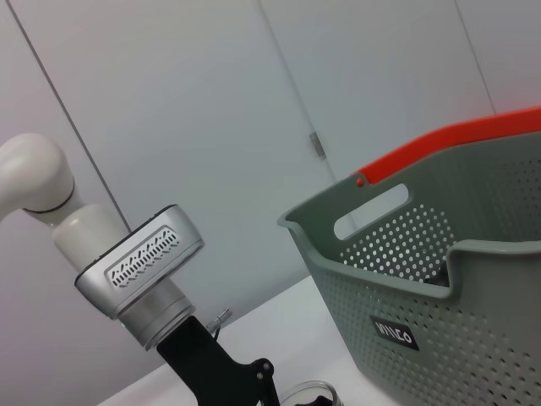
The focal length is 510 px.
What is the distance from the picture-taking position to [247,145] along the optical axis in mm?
889

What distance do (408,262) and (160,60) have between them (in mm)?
508

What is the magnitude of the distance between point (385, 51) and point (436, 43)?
0.302ft

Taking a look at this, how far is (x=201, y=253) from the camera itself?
2.910 feet

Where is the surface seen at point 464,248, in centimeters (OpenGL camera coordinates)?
(10.2, -2.3, -27.9)

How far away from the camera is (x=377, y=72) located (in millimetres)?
725

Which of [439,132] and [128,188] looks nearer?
[439,132]

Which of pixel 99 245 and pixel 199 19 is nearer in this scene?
pixel 99 245

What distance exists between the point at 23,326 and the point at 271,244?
0.42 m

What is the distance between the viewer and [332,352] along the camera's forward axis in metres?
0.63

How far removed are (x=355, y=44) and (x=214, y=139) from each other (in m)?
0.28

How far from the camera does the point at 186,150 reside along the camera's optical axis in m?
0.86

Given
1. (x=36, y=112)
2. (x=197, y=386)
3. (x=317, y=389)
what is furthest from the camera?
(x=36, y=112)

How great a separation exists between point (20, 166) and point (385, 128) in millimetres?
505

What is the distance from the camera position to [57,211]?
19.60 inches

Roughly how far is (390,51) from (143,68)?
1.286 feet

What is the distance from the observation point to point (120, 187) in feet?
2.74

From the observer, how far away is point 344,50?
76.5cm

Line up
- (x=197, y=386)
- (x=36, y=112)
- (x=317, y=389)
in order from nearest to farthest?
(x=197, y=386) < (x=317, y=389) < (x=36, y=112)

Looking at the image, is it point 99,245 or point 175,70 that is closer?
point 99,245

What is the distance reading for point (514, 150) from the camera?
0.55m

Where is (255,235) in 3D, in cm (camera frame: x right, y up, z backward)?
(-3.6, -5.3, -91.3)

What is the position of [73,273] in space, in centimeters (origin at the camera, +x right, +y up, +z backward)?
(-32.3, -10.8, -82.6)
